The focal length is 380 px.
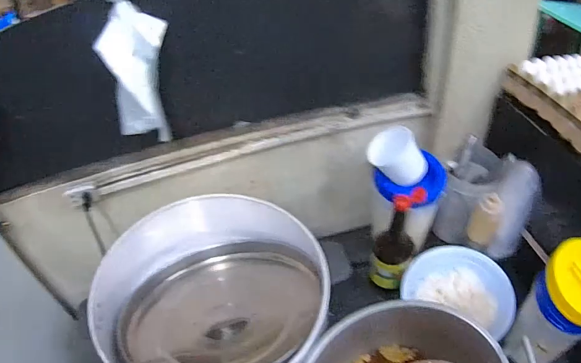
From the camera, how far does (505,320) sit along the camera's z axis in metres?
0.680

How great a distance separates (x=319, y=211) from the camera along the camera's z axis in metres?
0.908

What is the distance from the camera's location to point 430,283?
0.795m

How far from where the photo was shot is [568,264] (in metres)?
0.528

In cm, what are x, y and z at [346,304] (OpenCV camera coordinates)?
(13.4, 29.1, 86.7)

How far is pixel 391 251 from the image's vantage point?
760 mm

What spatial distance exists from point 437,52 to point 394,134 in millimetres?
213

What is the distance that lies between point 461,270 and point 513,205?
0.634 ft

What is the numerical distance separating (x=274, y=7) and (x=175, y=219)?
0.476m

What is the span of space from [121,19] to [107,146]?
0.255 meters

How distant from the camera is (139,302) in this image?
2.316 ft

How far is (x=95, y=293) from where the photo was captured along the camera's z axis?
62.7 centimetres

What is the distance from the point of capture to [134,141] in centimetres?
70.0

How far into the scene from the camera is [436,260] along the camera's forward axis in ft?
2.599

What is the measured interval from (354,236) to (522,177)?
43.0 centimetres

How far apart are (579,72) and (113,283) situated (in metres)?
1.173

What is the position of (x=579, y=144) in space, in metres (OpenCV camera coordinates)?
(0.613, -0.086, 0.635)

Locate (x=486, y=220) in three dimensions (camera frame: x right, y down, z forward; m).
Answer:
(0.434, 0.084, 0.764)
